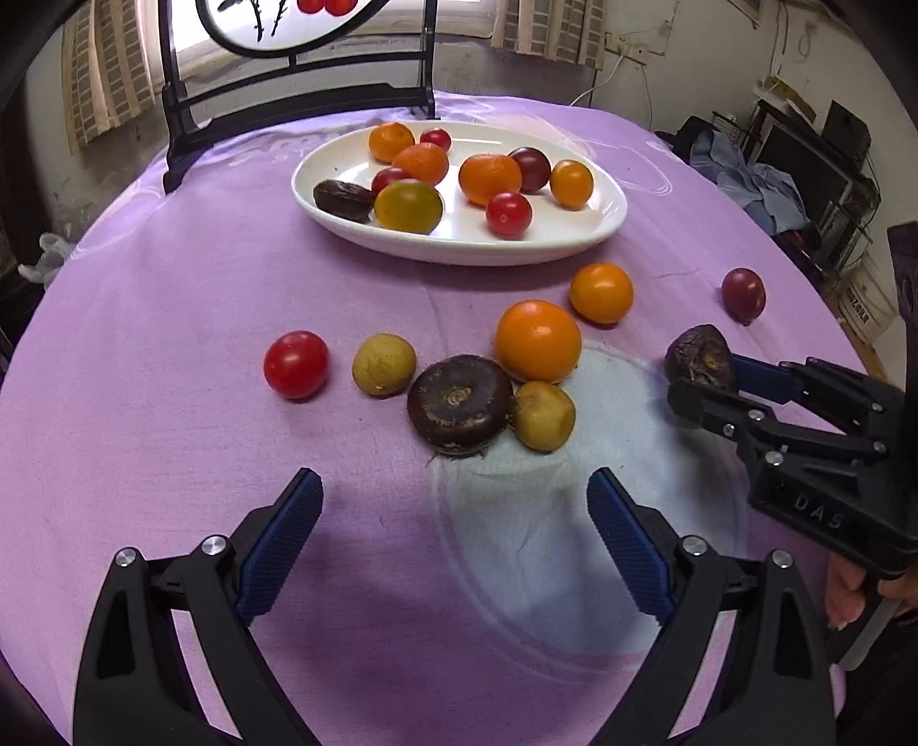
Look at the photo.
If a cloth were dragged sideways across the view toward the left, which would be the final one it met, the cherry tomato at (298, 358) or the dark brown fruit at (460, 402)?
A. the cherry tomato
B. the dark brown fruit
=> A
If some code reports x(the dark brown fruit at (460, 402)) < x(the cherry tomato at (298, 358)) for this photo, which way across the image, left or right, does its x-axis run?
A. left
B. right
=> A
